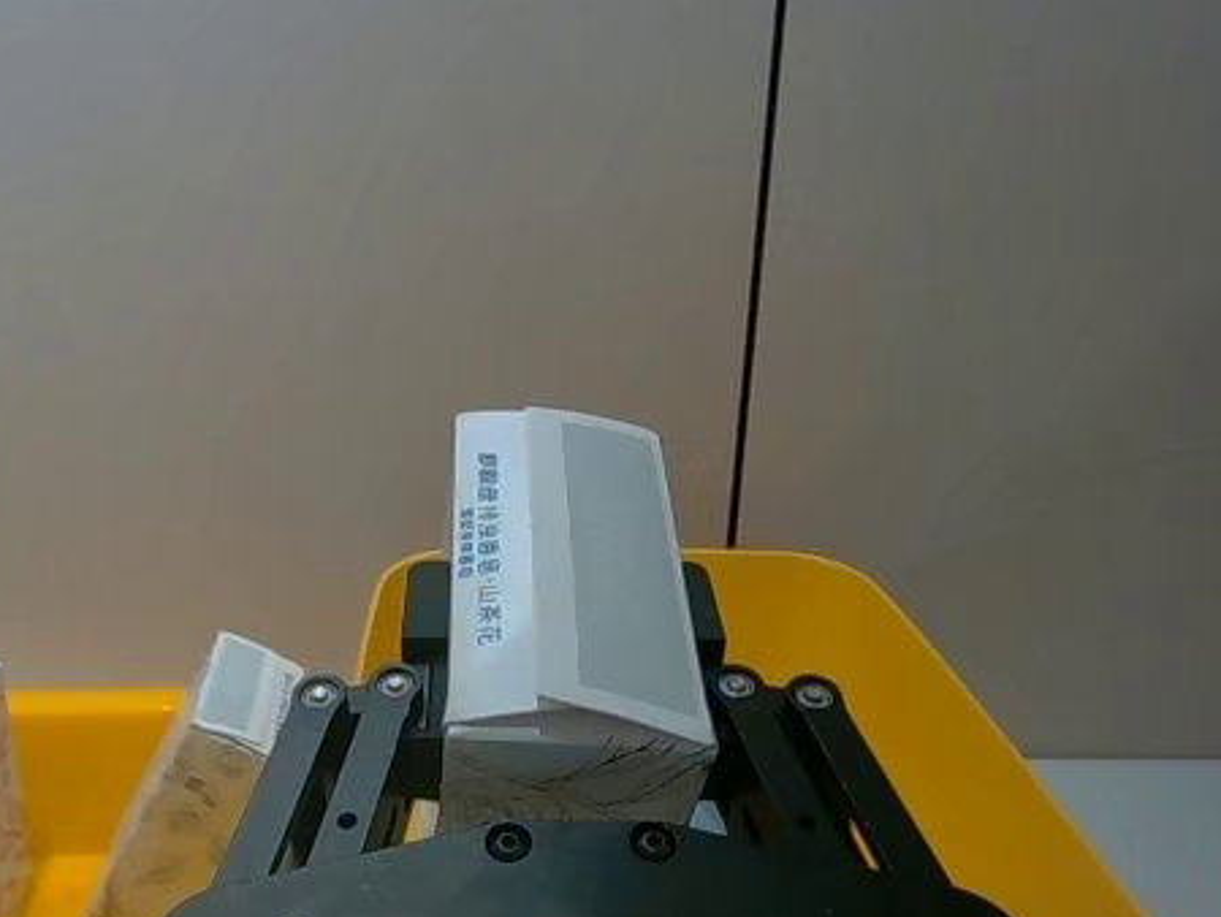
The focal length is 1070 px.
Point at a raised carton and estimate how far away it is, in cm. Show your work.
Pixel: (568, 600)
Endpoints: (451, 617), (690, 617)
Apparent size = 690 − 451 = 239 px
Physical size ≈ 3.3 cm
Distance = focal length × physical size / apparent size = 1070 × 3.3 / 239 = 14.8 cm
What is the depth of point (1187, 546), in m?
0.479
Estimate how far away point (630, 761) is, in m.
0.140
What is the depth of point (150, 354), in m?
0.447
